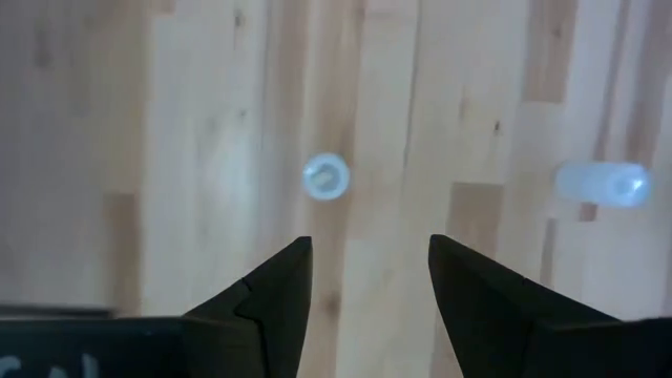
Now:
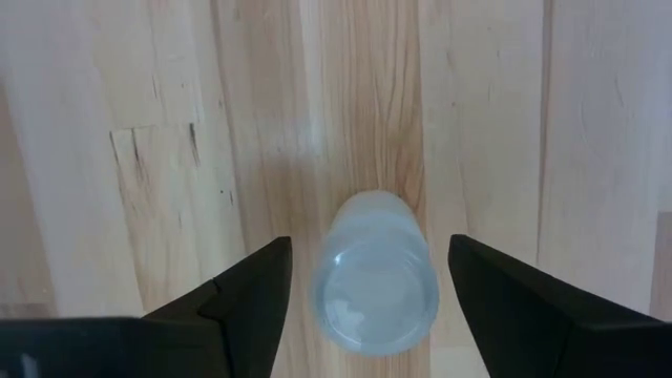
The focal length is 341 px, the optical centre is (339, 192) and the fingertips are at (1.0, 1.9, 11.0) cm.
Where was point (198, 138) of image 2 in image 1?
[246, 119]
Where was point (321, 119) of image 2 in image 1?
[309, 118]
